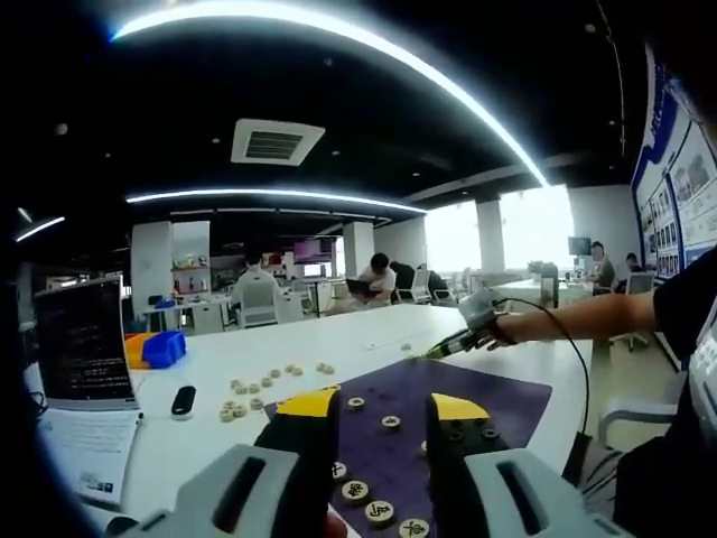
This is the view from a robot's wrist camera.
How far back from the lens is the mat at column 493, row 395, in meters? 0.35
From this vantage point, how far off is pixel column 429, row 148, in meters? 3.01
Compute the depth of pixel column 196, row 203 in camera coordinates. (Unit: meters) 3.60
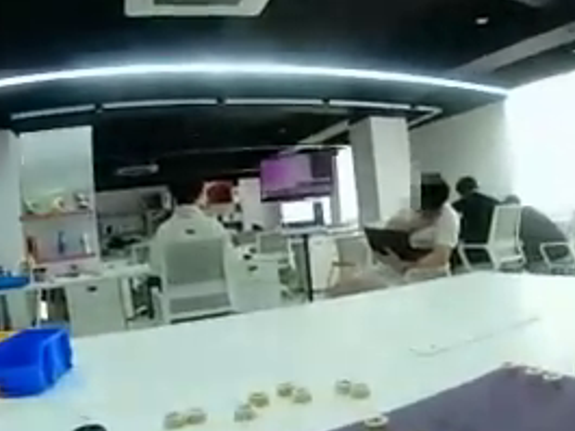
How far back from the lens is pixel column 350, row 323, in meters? 0.95
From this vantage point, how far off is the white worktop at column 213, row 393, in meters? 0.61
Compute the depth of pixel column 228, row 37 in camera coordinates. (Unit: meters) 3.81
